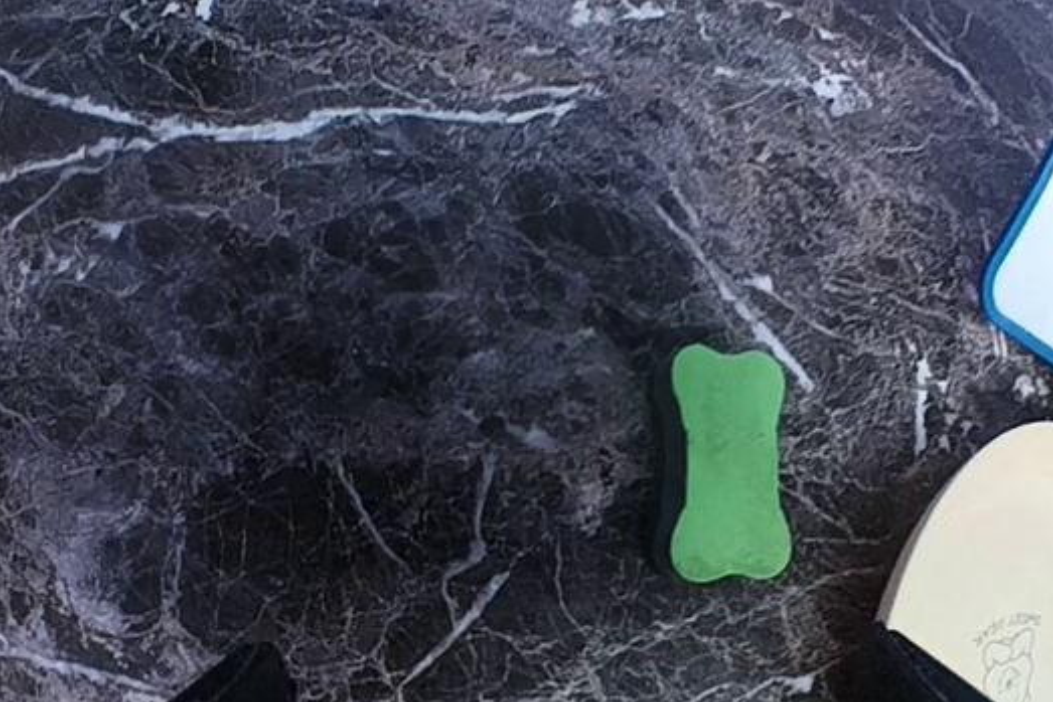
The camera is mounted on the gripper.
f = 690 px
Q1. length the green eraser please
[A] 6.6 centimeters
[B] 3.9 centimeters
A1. A

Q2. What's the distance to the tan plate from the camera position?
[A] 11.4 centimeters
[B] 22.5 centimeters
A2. B

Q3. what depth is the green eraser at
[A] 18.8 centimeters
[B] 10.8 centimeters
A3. A

